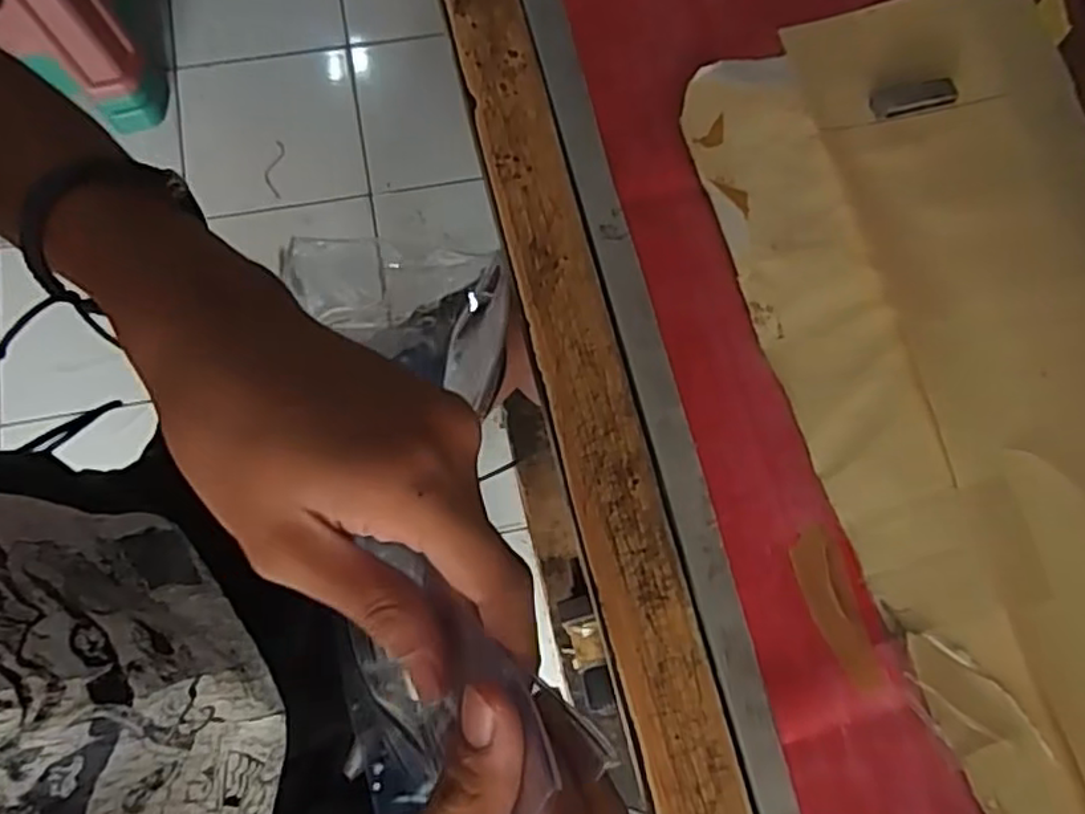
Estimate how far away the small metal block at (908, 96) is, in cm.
34.0
